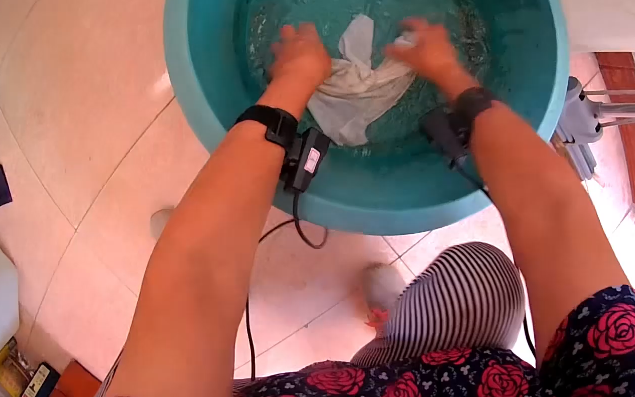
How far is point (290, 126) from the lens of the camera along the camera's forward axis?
287 mm

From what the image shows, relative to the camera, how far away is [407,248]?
0.58 metres

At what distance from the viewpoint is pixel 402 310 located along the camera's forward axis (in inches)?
12.63

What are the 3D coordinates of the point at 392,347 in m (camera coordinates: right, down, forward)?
(0.088, 0.181, 0.334)

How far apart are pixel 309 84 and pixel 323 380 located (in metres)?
0.28

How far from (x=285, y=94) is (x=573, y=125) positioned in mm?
541

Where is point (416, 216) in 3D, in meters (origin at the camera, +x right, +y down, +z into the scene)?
(0.120, 0.022, 0.361)

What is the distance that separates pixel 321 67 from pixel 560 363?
353 mm

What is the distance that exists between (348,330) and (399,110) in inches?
17.92

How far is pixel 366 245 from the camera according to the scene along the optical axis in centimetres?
57.3

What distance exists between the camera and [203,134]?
12.48 inches

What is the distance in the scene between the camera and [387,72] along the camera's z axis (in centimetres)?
46.0

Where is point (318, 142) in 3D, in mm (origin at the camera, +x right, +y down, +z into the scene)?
(1, -59, 323)

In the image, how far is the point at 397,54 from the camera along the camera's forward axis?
16.82 inches

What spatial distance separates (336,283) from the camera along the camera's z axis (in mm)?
590

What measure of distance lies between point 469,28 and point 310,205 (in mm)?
423

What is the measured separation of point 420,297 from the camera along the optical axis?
30.6 centimetres
